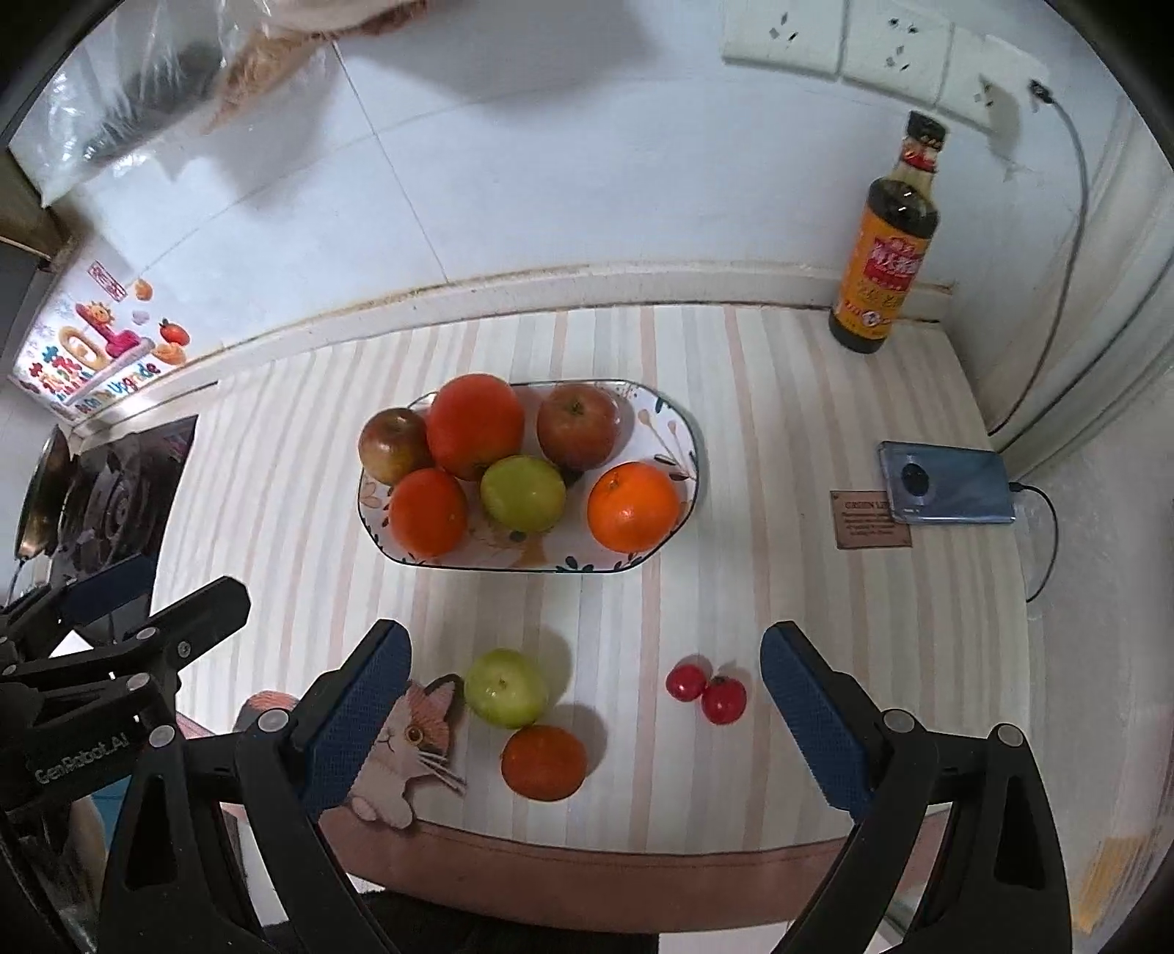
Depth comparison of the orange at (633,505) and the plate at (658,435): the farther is the plate.
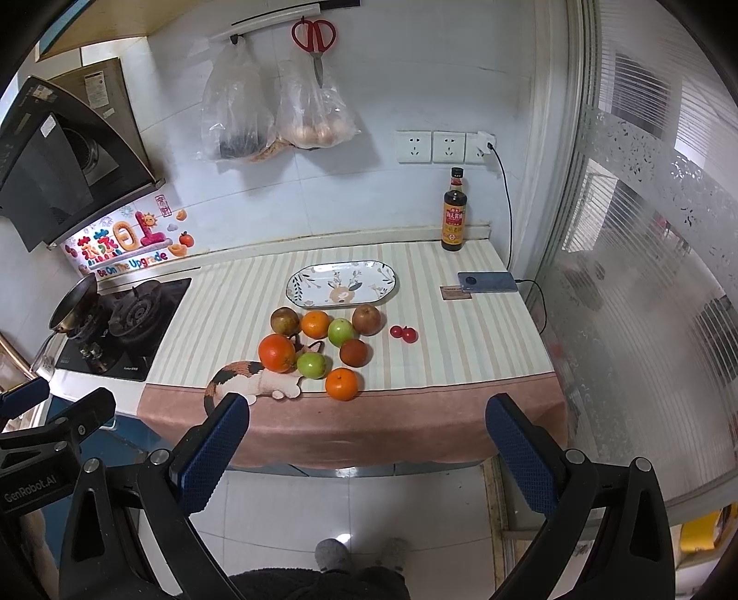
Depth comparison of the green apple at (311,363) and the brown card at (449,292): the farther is the brown card.
